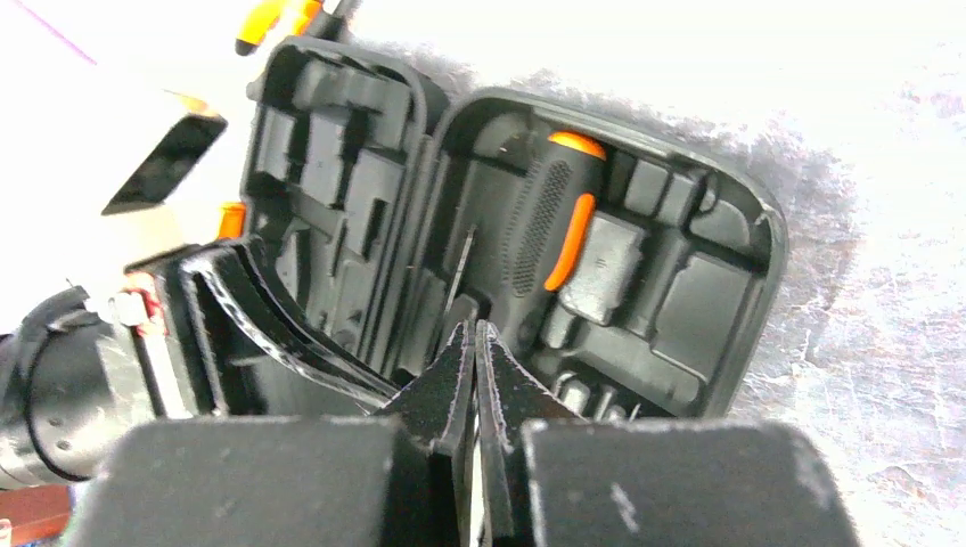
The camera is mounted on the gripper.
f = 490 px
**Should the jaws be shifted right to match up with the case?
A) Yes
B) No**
B)

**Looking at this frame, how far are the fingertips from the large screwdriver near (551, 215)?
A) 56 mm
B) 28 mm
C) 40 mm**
A)

